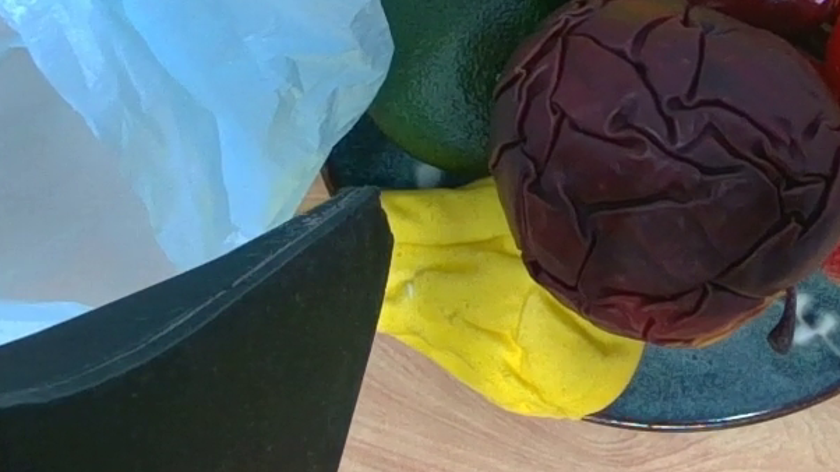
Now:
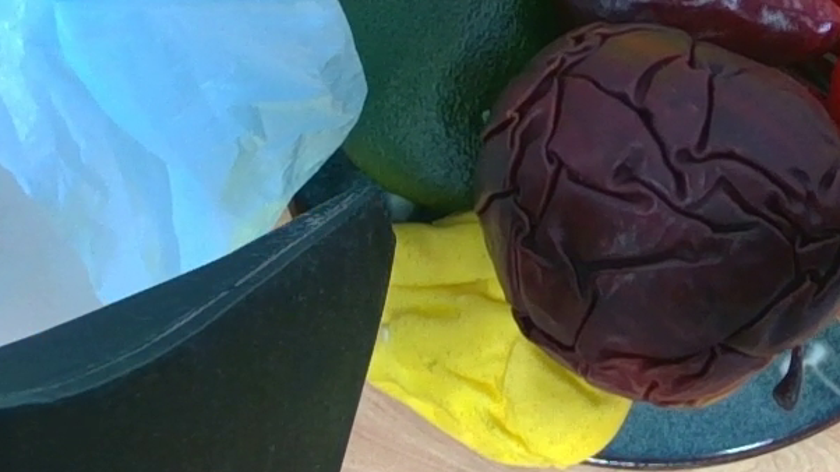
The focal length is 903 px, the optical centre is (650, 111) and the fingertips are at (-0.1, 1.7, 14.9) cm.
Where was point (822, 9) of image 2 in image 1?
out of view
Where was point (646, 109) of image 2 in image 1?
[641, 63]
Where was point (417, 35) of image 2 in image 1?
[438, 8]
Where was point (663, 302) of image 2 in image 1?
[657, 241]
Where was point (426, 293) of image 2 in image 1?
[447, 251]
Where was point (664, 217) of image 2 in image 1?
[657, 161]
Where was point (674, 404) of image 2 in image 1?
[672, 343]
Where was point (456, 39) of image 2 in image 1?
[475, 11]
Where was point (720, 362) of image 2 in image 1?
[712, 300]
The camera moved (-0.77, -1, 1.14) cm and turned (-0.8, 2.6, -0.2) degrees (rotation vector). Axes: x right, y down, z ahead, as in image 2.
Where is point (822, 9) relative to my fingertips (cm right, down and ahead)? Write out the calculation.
Same point in image 1: out of view, so can't triangulate
Depth ≈ 18.6 cm
Right of the camera = (x - centre x) · depth / focal length = (822 - 650) · 18.6 / 903 = 3.5 cm
Down from the camera = (y - centre y) · depth / focal length = (9 - 111) · 18.6 / 903 = -2.1 cm
From the fingertips = (right, down, depth) - fingertips = (3.5, -2.1, 18.6) - (-0.1, 1.7, 14.9) = (3.6, -3.8, 3.7) cm
Between the fingers? no
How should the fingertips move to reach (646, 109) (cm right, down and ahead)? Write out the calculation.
Same point in image 1: (641, 63)
Lens distortion: small
Corrected for the turn = (641, 63) rotated by (0.8, -2.6, 0.2) degrees = (600, 50)
Shift in y = 50 - 109 = -59 px
Pixels from centre = 50 - 111 = -61 px
Depth = (focal length · move down - pixels from centre · move ahead) / shift = (903 · (-1) - (-61) · 1.14) / (-59) = (-903 - (-69.54)) / (-59) = -833.46 / (-59) = 14.1 cm
Right of the camera = (x - centre x) · depth / focal length = (646 - 650) · 14.1 / 903 = -0.1 cm
Down from the camera = (y - centre y) · depth / focal length = (109 - 111) · 14.1 / 903 = 0.0 cm
From the fingertips = (right, down, depth) - fingertips = (-0.1, 0.0, 14.1) - (-0.1, 1.7, 14.9) = (0.0, -1.7, -0.8) cm
Between the fingers? maybe
